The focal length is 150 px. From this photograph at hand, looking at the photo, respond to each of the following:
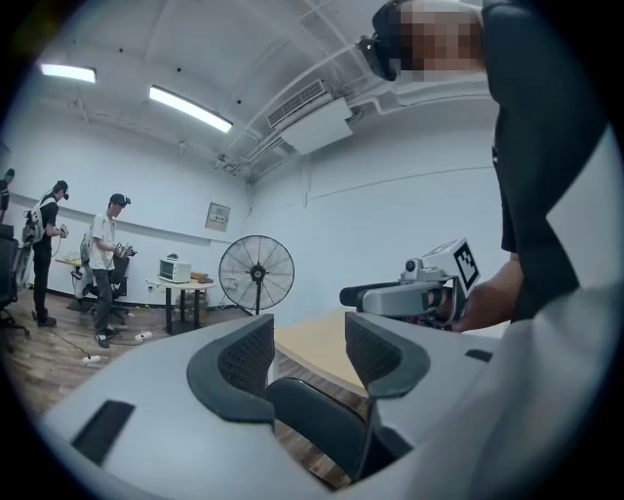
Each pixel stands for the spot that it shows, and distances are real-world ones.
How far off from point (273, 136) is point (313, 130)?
2.800 ft

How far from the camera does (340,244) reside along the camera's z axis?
179.1 cm

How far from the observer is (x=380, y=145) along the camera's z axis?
1.595 m

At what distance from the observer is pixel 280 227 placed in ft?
8.524

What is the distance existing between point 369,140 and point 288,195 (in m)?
1.611

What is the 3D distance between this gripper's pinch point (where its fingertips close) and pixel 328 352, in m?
0.765

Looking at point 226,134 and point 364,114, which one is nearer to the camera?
point 364,114

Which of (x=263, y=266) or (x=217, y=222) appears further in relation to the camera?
(x=217, y=222)

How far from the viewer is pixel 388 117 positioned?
1.538m

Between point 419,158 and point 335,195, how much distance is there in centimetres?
113.7

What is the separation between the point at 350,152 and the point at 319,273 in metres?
1.783

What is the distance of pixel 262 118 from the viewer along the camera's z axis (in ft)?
6.275

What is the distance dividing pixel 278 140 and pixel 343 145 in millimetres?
1144

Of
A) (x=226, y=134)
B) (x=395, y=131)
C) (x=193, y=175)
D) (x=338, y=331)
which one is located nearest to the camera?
(x=338, y=331)

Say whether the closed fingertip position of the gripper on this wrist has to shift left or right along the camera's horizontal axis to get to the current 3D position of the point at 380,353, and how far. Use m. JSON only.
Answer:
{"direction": "right", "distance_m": 0.029}

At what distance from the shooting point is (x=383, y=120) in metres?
1.586

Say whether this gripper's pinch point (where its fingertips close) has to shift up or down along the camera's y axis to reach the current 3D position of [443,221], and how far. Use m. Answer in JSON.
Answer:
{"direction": "up", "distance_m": 0.291}

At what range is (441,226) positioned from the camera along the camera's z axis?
1.118 meters

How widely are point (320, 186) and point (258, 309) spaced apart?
6.214ft

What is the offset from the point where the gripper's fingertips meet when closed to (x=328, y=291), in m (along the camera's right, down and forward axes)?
(0.215, 0.520, 1.689)

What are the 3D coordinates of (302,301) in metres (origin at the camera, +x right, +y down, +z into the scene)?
(-0.110, 0.791, 2.027)

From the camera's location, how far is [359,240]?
1646 mm

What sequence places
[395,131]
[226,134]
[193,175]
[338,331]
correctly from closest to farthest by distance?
1. [338,331]
2. [395,131]
3. [226,134]
4. [193,175]

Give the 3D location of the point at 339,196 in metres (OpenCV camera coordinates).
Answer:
(0.396, -0.666, 1.904)

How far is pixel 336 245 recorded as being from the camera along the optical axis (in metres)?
1.826

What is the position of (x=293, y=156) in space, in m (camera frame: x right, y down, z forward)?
(-0.323, -1.764, 2.629)
